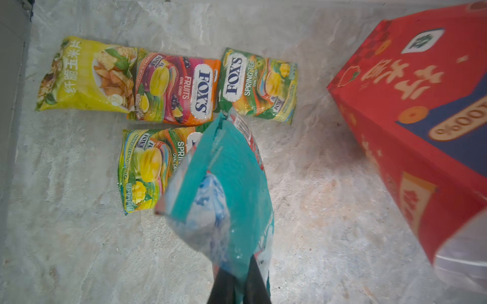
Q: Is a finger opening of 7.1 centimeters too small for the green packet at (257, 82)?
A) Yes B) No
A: A) Yes
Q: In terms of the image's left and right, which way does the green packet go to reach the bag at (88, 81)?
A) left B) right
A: A) left
